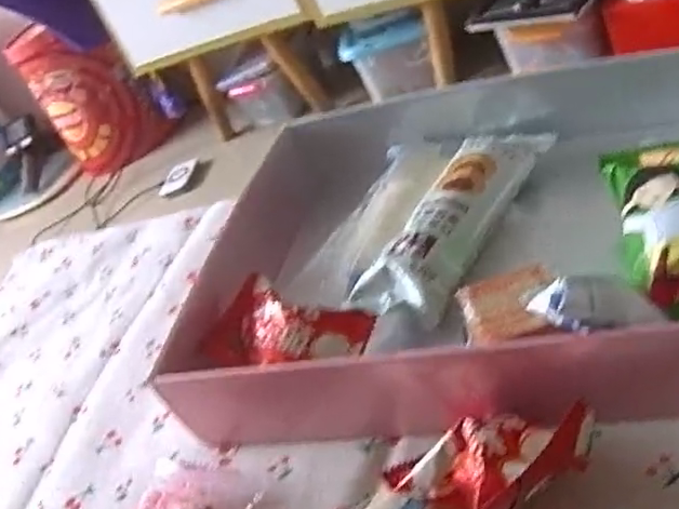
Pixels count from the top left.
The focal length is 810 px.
Would someone who claims the white packet at (x=453, y=223) lies left of the image centre be mistaken?

yes

Cutting the print down the middle and keeping only the left piece, would you still have most of the white packet at (x=453, y=223)?

no

